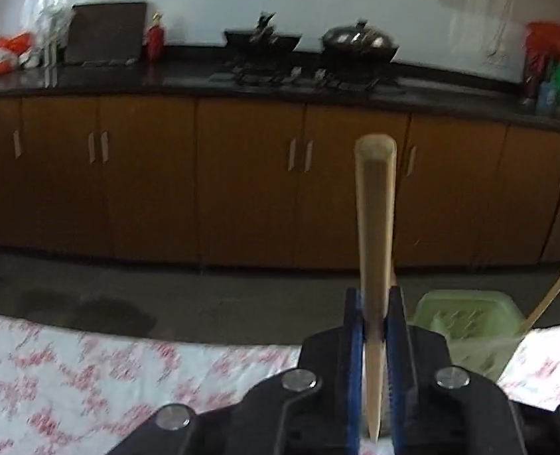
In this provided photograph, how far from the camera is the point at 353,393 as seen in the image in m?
0.081

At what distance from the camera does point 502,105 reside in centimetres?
156.5

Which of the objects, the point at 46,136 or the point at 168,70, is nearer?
the point at 46,136

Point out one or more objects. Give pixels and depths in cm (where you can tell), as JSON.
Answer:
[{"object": "floral-clothed table", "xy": [110, 398], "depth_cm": 39.5}, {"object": "floral tabletop", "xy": [77, 391], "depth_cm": 39.4}, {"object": "upright wooden chopstick", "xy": [373, 232]}, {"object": "green basket", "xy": [468, 322], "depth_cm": 35.9}]

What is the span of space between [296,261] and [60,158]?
1049 millimetres

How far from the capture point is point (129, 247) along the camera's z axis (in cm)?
161.4

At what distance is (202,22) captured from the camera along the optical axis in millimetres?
1730

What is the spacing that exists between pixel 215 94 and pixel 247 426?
1375 millimetres

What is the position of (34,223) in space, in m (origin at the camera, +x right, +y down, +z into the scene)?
(-1.094, 0.001, 1.563)

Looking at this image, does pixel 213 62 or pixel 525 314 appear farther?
pixel 213 62

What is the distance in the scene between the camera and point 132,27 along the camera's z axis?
1.674 meters

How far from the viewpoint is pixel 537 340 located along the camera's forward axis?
19.16 inches

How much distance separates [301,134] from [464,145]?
0.626m

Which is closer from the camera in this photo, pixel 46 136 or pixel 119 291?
pixel 46 136

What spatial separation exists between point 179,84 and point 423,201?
102.9 cm

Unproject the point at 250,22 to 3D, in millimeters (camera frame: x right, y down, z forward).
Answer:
(-176, -941, 1733)

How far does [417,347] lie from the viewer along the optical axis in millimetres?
92

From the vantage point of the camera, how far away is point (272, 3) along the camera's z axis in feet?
5.560
